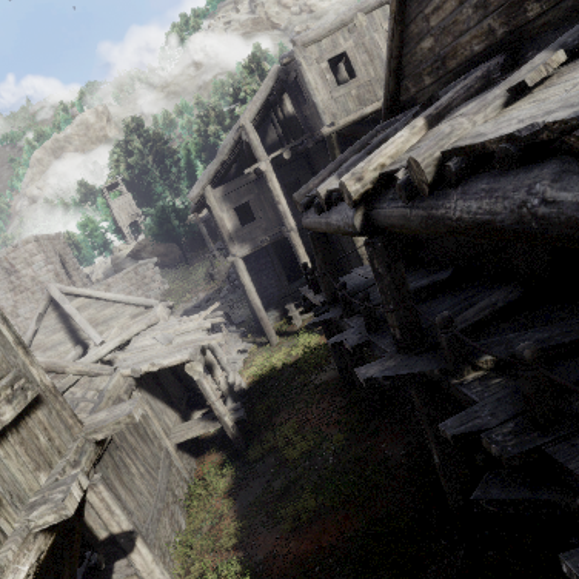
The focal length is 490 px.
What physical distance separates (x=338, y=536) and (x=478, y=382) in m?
5.31

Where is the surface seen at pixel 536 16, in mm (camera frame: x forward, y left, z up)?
(6381, -2812, 3146)

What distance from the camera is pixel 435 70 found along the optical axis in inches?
352

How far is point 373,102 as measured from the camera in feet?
57.4

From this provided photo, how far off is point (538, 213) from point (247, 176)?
62.8 feet

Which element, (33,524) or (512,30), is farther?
(512,30)

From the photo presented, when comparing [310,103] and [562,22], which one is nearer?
[562,22]

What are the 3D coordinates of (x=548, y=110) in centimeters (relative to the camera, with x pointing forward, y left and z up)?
(383, -179, 125)

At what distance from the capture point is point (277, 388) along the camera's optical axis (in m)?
18.3

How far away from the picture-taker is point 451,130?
516 centimetres

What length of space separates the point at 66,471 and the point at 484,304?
6125 millimetres

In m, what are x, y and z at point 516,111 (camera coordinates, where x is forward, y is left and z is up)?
(4.68, -1.93, 1.52)

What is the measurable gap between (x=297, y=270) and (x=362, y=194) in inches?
821

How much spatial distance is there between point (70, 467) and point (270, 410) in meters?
13.1

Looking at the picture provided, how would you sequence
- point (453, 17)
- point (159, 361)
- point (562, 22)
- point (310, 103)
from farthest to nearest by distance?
point (310, 103) > point (159, 361) > point (453, 17) > point (562, 22)

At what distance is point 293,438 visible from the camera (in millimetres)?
14060

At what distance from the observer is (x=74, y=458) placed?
4.59m

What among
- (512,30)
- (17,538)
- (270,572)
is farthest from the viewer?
(270,572)

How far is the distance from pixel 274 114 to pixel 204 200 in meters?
5.20

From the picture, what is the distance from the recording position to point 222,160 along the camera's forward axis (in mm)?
21682

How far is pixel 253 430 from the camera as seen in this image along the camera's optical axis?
1661cm

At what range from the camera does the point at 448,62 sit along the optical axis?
8.46 meters

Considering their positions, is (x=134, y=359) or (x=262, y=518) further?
(x=134, y=359)
